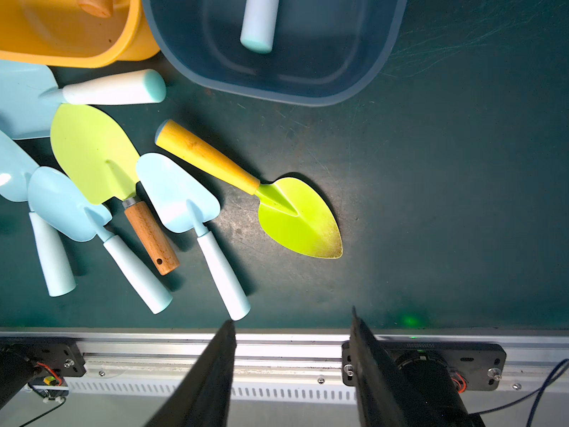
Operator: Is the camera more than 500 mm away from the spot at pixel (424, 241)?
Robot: no
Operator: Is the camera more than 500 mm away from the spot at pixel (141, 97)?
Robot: no
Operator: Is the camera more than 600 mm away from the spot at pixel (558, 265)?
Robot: no
